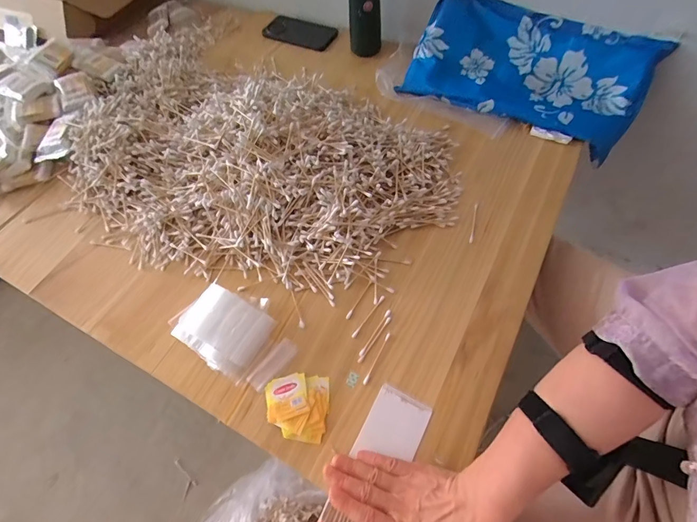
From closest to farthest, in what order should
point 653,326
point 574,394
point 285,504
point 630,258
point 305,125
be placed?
point 653,326
point 574,394
point 305,125
point 285,504
point 630,258

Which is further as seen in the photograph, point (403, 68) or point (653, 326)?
point (403, 68)

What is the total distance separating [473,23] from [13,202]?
0.748 metres

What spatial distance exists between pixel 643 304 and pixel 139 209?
0.611m

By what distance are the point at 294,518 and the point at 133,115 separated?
2.453 feet

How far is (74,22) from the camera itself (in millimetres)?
755

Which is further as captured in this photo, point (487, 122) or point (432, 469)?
point (487, 122)

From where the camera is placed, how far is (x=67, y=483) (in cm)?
81.2

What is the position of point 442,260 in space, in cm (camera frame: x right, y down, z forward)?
(12.5, 0.0, 48.9)

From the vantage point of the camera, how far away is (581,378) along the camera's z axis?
301mm

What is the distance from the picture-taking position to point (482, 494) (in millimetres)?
320

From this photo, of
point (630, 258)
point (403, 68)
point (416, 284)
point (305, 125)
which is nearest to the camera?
point (416, 284)

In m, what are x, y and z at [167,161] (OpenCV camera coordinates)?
(-0.278, -0.153, 0.564)

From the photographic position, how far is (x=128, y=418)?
2.828ft

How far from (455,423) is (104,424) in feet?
2.801

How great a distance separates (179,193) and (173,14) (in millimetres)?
514

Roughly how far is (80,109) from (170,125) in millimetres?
150

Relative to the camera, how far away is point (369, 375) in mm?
425

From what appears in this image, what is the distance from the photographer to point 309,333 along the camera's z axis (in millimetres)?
462

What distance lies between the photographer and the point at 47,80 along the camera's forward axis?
0.626 metres

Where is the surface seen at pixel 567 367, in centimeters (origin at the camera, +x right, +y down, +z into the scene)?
(18.7, 9.1, 31.4)

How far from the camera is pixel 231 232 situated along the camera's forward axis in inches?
19.99

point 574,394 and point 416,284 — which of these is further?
point 416,284
